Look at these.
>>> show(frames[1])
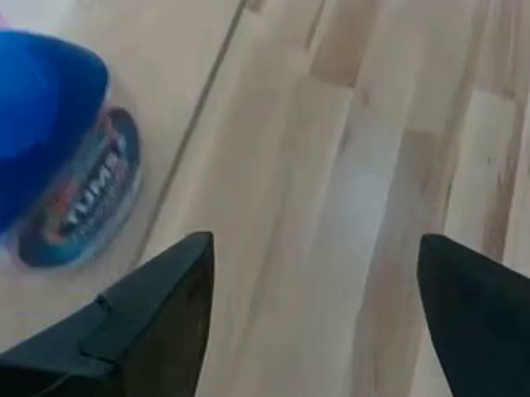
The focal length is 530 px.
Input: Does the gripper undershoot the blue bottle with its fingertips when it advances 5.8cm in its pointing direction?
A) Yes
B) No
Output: B) No
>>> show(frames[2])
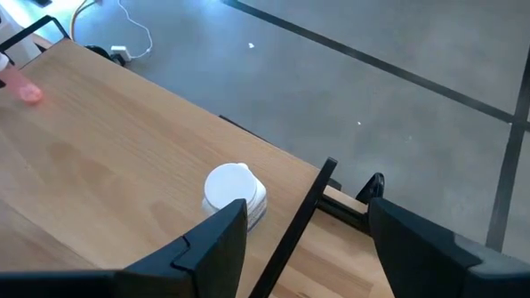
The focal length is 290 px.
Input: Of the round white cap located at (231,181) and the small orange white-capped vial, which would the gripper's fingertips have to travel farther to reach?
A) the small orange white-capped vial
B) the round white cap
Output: A) the small orange white-capped vial
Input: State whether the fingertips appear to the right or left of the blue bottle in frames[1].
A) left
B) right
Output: B) right
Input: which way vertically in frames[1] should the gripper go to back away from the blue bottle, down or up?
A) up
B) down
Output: B) down
